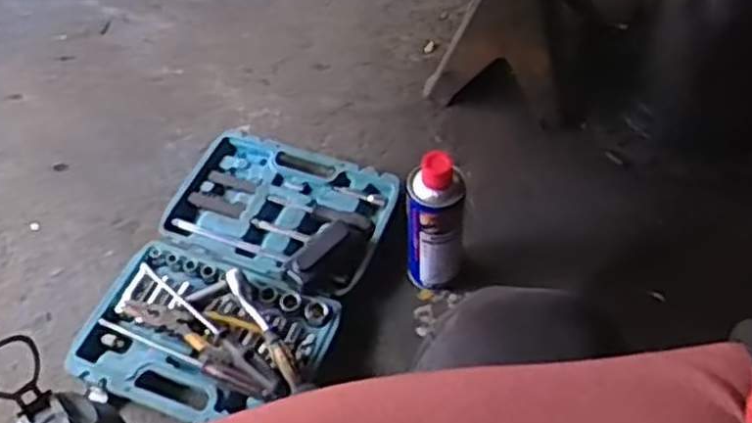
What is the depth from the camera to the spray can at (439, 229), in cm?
87.0
